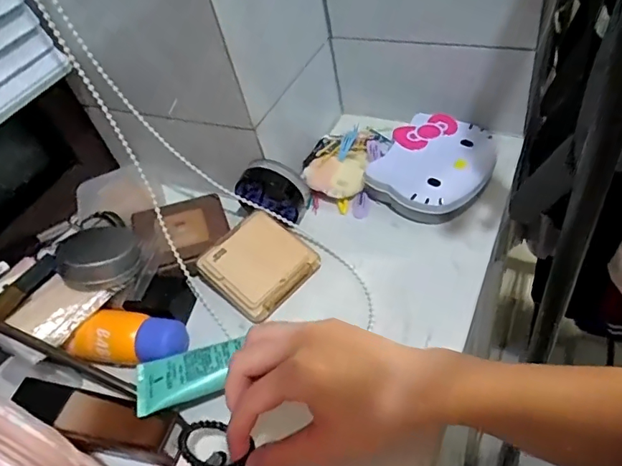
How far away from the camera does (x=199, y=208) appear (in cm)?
46.6

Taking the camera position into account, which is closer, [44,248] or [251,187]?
[251,187]

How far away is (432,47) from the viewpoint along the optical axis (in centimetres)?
46.3

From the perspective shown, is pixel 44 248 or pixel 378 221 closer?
pixel 378 221

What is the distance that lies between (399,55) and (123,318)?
13.90 inches

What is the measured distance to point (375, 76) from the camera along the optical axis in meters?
0.521

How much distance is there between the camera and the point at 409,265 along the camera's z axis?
1.333ft

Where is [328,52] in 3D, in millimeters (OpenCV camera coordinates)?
(19, -189, 513)

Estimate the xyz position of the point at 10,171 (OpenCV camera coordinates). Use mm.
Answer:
(-308, -63, 520)

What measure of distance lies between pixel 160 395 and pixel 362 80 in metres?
0.373

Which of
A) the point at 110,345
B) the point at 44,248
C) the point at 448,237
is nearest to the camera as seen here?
the point at 110,345

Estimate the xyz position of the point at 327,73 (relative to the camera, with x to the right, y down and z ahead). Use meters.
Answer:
(0.018, -0.174, 0.534)

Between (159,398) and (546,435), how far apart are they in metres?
0.253

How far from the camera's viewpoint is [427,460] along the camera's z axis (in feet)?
1.008

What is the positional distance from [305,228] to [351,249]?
50 millimetres

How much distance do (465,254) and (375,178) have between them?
0.346ft

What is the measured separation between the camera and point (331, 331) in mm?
286

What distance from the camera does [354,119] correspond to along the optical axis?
55.8cm

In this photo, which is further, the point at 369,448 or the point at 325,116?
the point at 325,116

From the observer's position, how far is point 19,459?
0.241m

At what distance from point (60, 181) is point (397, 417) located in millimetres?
436

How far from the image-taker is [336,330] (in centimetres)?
28.9

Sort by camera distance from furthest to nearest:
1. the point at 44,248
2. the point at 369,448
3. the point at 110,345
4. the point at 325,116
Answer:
the point at 325,116 > the point at 44,248 > the point at 110,345 > the point at 369,448
